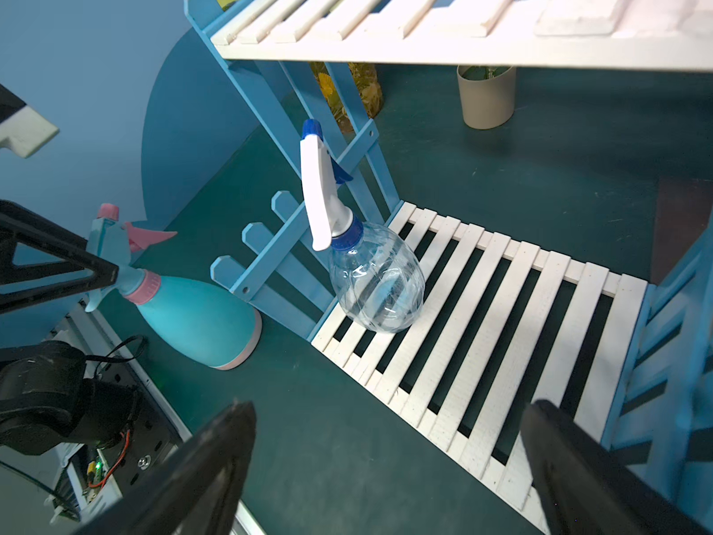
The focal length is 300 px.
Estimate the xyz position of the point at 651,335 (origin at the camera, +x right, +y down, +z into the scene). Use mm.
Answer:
(235, 51, 220)

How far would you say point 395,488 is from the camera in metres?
0.27

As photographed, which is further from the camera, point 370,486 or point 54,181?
point 54,181

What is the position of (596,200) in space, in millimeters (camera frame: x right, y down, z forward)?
(289, -75, 337)

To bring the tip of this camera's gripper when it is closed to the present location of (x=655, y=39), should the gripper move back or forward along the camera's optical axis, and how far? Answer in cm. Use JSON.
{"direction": "back", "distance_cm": 2.8}

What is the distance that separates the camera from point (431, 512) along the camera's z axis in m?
0.25

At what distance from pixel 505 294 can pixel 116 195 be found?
0.70 meters

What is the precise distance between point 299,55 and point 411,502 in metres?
0.32

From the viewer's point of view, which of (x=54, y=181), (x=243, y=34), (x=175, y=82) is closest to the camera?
(x=243, y=34)

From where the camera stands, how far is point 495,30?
91 mm

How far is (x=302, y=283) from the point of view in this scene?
0.34 meters

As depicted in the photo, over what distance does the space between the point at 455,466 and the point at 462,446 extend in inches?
0.65

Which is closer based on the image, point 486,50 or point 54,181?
point 486,50

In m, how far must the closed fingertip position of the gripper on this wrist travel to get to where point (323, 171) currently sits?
0.17

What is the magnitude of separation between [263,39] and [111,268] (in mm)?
220

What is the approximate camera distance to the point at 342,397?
1.096ft

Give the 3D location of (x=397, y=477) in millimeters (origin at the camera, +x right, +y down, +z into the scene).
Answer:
(39, 179, 277)

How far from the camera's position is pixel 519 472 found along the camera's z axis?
23.8 cm

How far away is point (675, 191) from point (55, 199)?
90.0 centimetres

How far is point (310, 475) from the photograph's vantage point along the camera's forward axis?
0.31 metres

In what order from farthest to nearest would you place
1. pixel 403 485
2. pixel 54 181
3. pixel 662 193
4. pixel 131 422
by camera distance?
pixel 54 181, pixel 131 422, pixel 662 193, pixel 403 485

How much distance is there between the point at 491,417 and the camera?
26.5 cm

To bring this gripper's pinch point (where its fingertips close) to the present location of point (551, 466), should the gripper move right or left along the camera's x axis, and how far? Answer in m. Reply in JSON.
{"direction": "right", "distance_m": 0.043}

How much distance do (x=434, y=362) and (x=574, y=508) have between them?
24.5cm

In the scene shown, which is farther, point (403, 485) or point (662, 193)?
point (662, 193)

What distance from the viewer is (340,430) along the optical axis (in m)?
0.32

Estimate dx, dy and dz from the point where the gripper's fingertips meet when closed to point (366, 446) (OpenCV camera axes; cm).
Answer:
(0.3, 11.6, 20.4)
